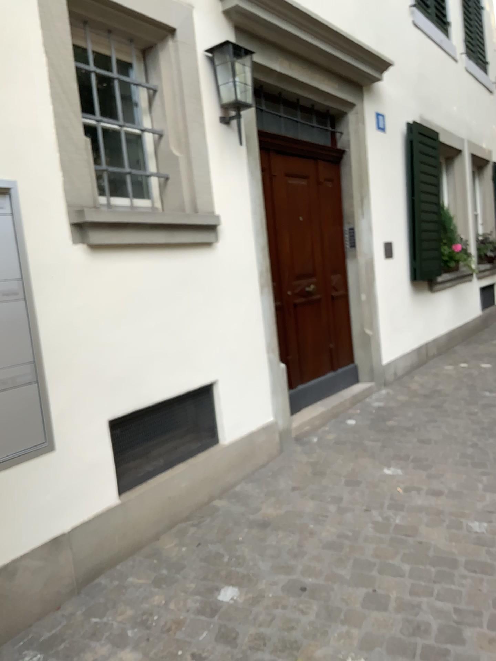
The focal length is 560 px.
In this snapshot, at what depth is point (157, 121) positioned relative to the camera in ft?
9.75

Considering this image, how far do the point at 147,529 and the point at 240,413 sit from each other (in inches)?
37.9

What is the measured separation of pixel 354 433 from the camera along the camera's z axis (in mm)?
3760

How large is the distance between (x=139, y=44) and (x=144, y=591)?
2.61 m

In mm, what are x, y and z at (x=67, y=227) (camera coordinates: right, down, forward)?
(-740, -396, 2291)

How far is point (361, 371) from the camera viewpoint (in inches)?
189

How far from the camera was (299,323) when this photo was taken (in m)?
4.24

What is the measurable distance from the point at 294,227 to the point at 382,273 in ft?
3.63

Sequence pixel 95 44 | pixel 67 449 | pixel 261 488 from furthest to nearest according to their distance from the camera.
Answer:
pixel 261 488 > pixel 95 44 > pixel 67 449

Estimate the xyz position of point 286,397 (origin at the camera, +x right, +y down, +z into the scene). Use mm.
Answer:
(291, 541, 4047)

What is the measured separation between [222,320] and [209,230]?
0.52 metres

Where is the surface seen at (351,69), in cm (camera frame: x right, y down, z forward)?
(82, -199, 437)

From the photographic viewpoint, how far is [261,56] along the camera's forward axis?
358 centimetres

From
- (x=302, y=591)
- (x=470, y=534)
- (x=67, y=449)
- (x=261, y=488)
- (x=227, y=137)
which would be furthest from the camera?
(x=227, y=137)

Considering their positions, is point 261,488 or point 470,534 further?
point 261,488

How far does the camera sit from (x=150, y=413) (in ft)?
8.91

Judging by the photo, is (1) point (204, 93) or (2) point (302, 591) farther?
(1) point (204, 93)

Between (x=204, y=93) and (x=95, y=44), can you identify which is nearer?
(x=95, y=44)

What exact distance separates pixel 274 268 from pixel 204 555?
2.21 metres

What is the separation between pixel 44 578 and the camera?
213 centimetres

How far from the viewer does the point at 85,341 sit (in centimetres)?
235

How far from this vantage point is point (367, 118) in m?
4.61

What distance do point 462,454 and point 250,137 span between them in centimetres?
229
